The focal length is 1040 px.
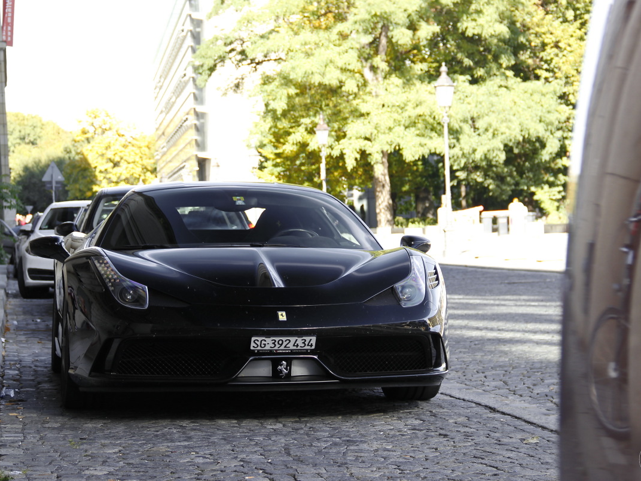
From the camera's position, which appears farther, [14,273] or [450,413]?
[14,273]

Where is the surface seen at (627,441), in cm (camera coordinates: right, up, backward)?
(40, -26, -135)

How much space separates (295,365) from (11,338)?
16.8 ft

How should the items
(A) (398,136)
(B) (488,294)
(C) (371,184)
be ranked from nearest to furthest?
(B) (488,294) < (A) (398,136) < (C) (371,184)

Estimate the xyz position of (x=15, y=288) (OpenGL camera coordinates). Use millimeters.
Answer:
(-4897, -763, -16777)

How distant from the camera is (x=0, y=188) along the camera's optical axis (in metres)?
21.3

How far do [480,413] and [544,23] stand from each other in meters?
41.7

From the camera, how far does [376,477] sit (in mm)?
4199

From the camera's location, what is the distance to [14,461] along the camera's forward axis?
4.61m

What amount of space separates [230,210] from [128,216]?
2.04 feet

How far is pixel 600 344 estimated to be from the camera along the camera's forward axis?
143 centimetres

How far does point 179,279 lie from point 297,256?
744mm

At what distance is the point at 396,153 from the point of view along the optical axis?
4425 cm

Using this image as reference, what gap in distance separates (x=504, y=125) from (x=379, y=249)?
32.7 metres

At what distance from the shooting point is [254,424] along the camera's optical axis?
5416 millimetres

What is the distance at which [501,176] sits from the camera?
45014mm

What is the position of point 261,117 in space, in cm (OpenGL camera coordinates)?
(-227, 474, -4006)

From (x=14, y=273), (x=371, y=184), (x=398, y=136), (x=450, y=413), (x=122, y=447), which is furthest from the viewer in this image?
(x=371, y=184)

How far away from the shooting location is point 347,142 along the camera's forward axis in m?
37.4

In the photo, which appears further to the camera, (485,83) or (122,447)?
(485,83)

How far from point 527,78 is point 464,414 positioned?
141 feet

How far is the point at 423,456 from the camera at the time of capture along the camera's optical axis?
462 centimetres
